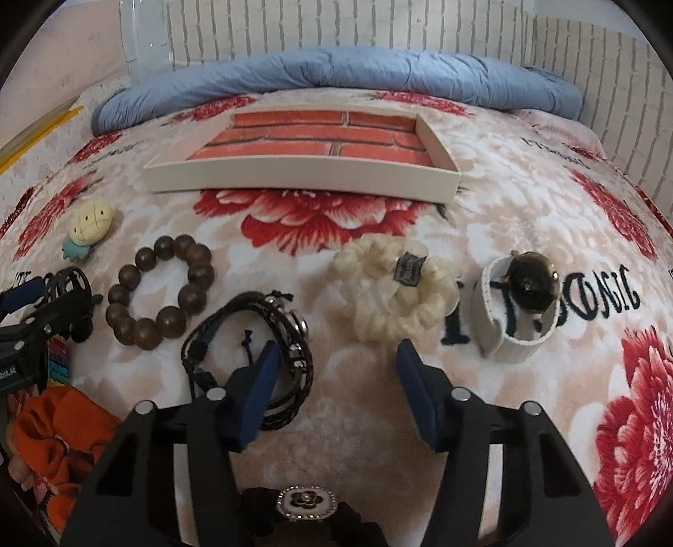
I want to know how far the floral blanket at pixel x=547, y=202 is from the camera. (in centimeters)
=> about 23.3 cm
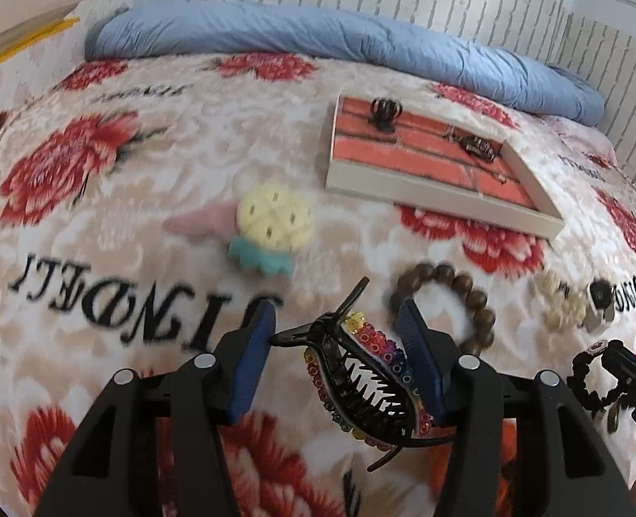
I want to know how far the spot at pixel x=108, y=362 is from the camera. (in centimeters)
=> about 14.8 cm
